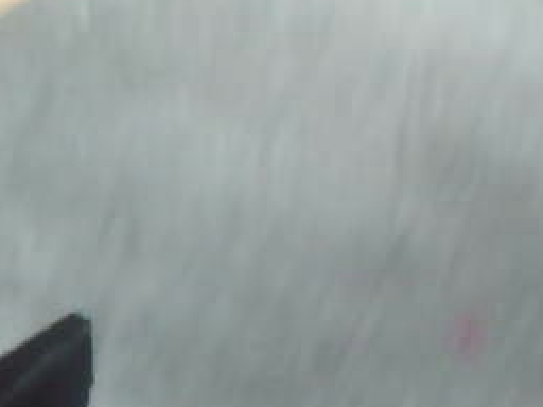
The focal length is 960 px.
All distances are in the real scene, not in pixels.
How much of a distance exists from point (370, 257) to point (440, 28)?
81mm

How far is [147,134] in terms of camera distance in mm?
301

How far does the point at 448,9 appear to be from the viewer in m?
0.308

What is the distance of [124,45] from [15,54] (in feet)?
0.112

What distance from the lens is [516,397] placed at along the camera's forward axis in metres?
0.268

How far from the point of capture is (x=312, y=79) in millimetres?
303

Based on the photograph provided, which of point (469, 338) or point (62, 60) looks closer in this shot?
point (469, 338)

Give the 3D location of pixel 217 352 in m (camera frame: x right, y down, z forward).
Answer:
(-0.015, 0.042, 0.277)

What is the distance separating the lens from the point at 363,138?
29.5 cm

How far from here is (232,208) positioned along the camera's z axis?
0.291m

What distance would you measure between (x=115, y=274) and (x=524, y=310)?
0.390 feet

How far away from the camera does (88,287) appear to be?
0.940 ft

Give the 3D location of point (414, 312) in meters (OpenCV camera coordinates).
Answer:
(0.041, 0.031, 0.277)

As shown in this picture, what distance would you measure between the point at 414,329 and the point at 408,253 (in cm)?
2.2

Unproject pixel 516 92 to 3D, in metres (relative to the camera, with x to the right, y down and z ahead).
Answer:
(0.077, -0.035, 0.297)

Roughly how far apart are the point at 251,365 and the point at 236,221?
0.043 m

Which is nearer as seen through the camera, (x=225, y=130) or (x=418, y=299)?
(x=418, y=299)

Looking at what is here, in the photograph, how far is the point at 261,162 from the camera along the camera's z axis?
29.5cm

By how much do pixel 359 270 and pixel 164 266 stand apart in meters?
0.057

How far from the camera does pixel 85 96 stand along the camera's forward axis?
306mm
